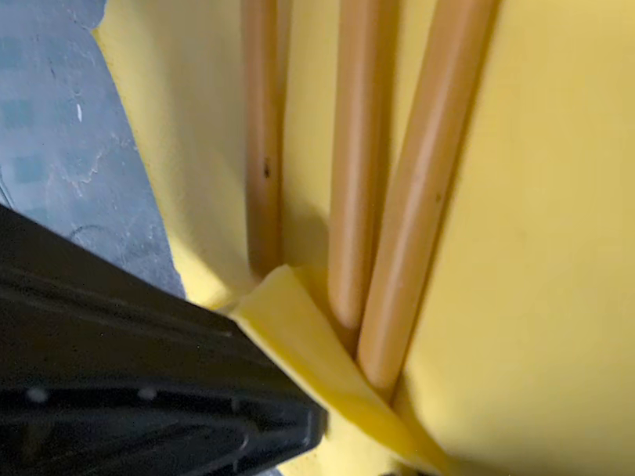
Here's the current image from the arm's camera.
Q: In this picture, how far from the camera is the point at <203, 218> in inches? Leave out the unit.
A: 6.1
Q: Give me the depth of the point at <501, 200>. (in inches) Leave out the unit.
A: 2.6
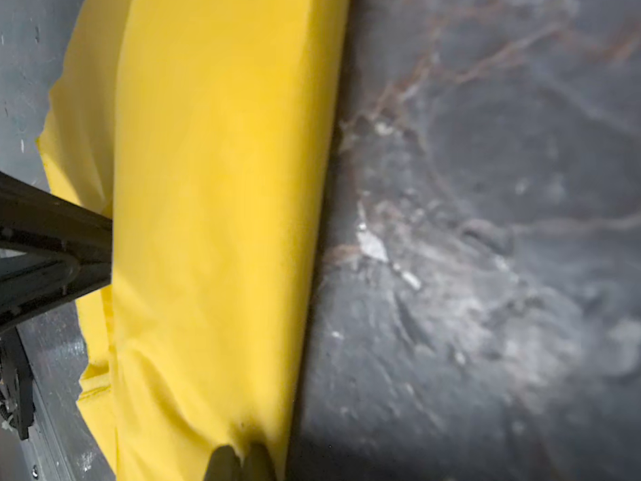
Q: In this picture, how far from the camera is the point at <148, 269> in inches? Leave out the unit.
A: 4.0
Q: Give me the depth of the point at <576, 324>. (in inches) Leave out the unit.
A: 2.1
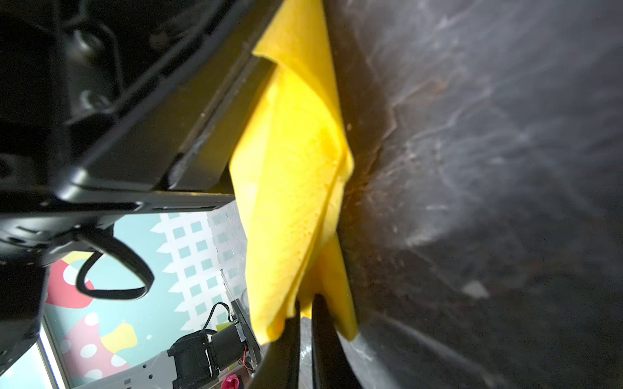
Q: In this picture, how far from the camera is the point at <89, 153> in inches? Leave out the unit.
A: 2.2
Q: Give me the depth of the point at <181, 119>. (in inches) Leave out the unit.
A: 2.4
